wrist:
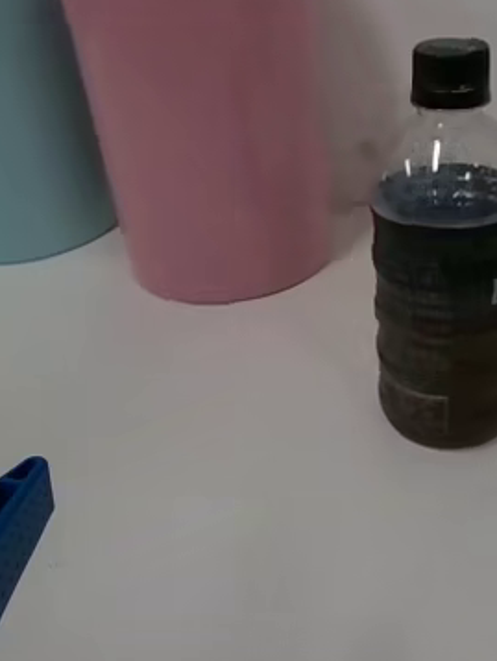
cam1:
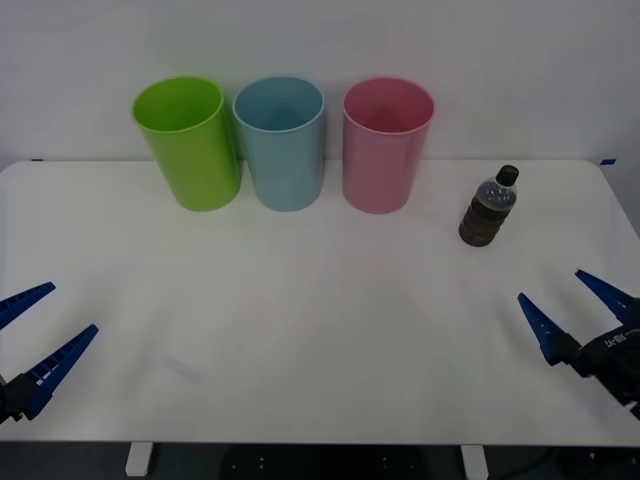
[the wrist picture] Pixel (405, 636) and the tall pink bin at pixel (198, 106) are 288 mm apart.
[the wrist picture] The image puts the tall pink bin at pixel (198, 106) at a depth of 407 mm.
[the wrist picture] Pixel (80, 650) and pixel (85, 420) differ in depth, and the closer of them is pixel (80, 650).
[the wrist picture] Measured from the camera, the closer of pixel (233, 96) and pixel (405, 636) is pixel (405, 636).
